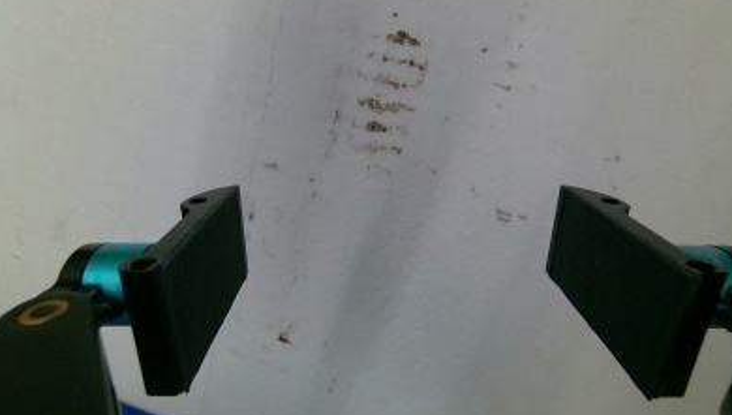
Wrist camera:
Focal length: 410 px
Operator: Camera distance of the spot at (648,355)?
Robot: around 75 mm
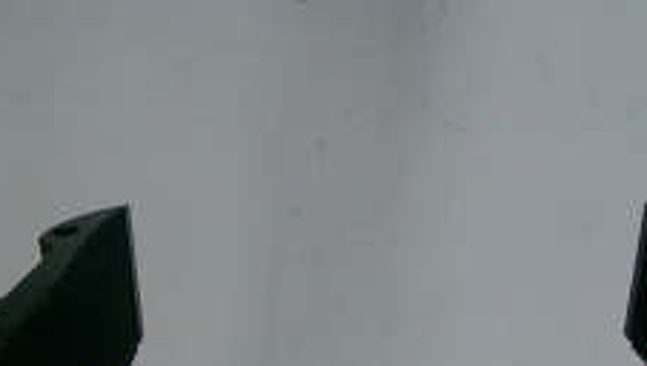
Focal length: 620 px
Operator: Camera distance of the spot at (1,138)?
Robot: around 332 mm
